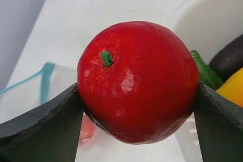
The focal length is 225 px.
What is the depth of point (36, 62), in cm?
69.7
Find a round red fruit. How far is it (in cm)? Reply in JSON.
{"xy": [139, 67], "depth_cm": 11.0}
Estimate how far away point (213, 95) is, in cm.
11.3
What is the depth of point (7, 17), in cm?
76.7
